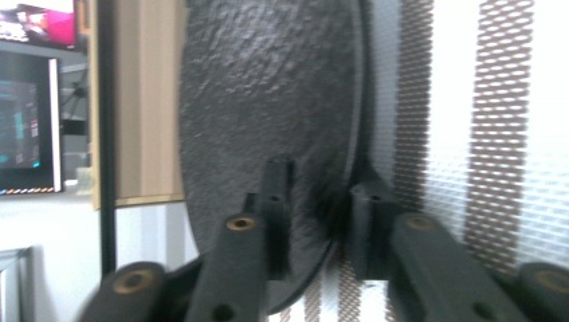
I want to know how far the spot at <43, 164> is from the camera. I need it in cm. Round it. 128 cm
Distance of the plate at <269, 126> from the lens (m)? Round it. 0.14 m
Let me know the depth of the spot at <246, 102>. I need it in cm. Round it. 17 cm
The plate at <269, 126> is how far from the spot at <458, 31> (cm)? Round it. 9 cm
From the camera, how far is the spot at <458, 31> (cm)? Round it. 7 cm
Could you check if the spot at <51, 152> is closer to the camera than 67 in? Yes
